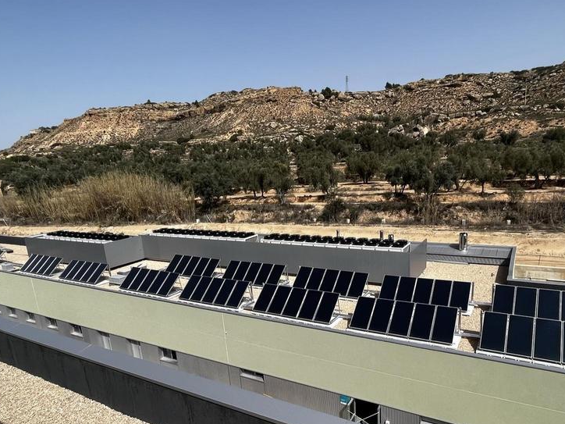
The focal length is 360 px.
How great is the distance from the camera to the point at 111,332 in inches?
585

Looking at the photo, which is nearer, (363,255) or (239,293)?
(239,293)

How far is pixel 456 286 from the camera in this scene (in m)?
11.8

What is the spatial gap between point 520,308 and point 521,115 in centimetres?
7558

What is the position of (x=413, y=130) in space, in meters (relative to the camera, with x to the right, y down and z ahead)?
(28.73, -17.62, 77.09)

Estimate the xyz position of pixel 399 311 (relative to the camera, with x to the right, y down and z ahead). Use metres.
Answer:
(3.50, 2.95, 10.37)

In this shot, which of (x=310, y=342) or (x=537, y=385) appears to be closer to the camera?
(x=537, y=385)

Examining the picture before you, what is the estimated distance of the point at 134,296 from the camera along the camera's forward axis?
13.9 m

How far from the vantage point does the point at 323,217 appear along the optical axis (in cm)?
3974

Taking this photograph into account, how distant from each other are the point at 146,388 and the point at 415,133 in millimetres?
76954

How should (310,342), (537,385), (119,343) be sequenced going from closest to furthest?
(537,385), (310,342), (119,343)

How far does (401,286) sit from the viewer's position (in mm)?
12297

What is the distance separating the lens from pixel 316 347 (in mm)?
10476

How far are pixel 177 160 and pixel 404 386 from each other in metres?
62.8

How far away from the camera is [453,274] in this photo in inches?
616

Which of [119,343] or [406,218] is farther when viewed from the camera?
[406,218]

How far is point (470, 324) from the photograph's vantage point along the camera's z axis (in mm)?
10936

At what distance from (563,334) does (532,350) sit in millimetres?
973

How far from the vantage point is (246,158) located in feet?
213

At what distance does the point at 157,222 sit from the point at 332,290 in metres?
35.2

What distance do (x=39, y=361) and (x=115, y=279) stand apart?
8875 mm

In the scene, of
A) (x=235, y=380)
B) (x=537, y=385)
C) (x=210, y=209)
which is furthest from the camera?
(x=210, y=209)

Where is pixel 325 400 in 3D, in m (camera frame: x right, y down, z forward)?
(1.36, 5.77, 10.75)
